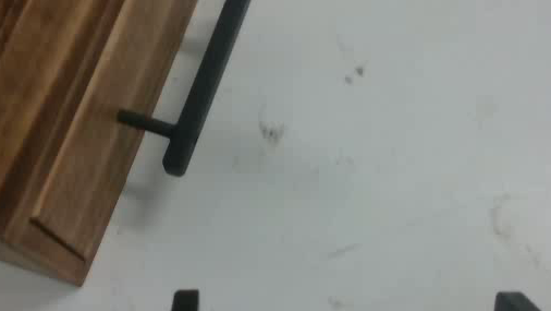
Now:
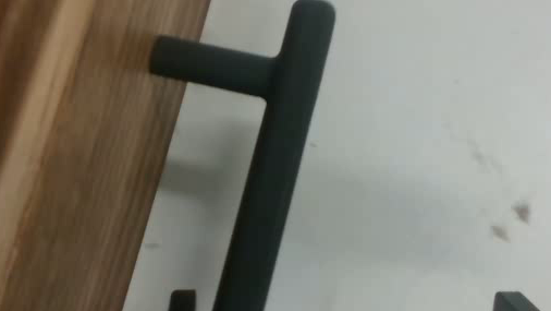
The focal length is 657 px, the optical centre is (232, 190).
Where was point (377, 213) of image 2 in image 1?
[290, 68]
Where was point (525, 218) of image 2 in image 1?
[361, 74]
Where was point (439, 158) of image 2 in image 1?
[323, 45]
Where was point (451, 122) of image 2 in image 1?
[330, 28]
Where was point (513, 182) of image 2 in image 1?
[357, 57]
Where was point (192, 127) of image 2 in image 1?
[199, 24]
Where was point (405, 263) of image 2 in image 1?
[301, 92]
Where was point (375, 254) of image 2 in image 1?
[287, 87]
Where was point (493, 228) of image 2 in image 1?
[346, 78]
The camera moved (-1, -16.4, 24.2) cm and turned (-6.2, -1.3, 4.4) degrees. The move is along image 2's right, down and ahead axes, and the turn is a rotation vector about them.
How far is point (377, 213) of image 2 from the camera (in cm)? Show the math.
In image 1: (290, 68)
Lens distortion: small
Without the rotation = (290, 68) rotated by (6.2, 1.3, -4.4) degrees = (294, -12)
Disparity in y = -12 - 213 = -225 px
Pixels from centre = -12 - 190 = -202 px
Depth = (focal length * move down - pixels from centre * move ahead) / disparity = (657 * (-16.4) - (-202) * 24.2) / (-225) = (-10774.8 - (-4888.4)) / (-225) = -5886.4 / (-225) = 26.2 cm
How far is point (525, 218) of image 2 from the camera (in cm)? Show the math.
In image 1: (361, 74)
Lens distortion: small
Without the rotation = (361, 74) rotated by (6.2, 1.3, -4.4) degrees = (368, -12)
Disparity in y = -12 - 218 = -230 px
Pixels from centre = -12 - 190 = -202 px
Depth = (focal length * move down - pixels from centre * move ahead) / disparity = (657 * (-16.4) - (-202) * 24.2) / (-230) = (-10774.8 - (-4888.4)) / (-230) = -5886.4 / (-230) = 25.6 cm
